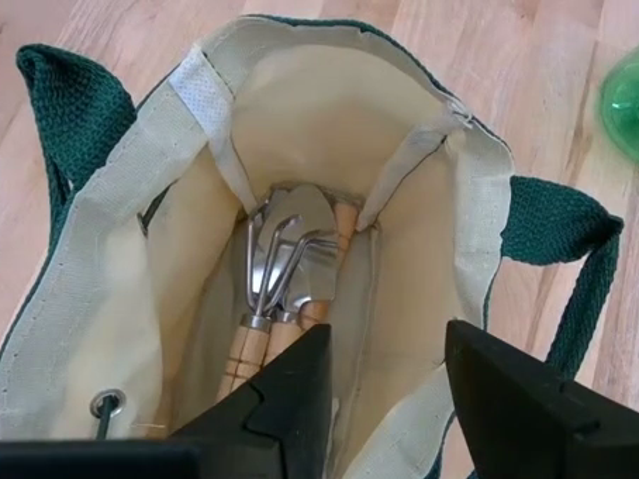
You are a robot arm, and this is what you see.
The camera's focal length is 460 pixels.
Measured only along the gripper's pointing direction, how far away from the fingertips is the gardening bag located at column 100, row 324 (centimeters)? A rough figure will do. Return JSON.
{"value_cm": 2}

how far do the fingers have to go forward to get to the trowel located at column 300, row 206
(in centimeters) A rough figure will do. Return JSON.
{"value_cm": 15}

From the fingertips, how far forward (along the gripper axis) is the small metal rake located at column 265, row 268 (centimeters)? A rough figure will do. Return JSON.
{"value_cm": 12}

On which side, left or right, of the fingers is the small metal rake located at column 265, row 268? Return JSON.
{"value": "left"}

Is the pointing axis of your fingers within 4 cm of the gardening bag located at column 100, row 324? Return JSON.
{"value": false}

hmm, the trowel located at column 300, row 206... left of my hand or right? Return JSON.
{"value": "left"}

